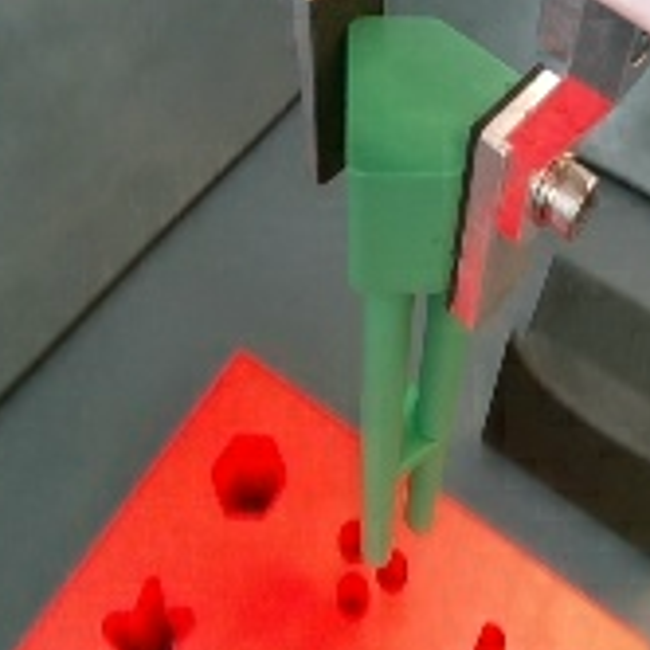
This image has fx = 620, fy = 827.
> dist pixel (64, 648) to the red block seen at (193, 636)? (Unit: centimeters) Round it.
~5 cm
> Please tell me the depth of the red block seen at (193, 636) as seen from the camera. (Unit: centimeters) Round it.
~26 cm
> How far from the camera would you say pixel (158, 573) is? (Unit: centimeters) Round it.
~28 cm
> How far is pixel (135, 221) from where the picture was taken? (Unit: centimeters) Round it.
~44 cm
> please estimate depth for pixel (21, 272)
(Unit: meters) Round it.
~0.39 m
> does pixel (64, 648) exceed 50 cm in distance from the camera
no
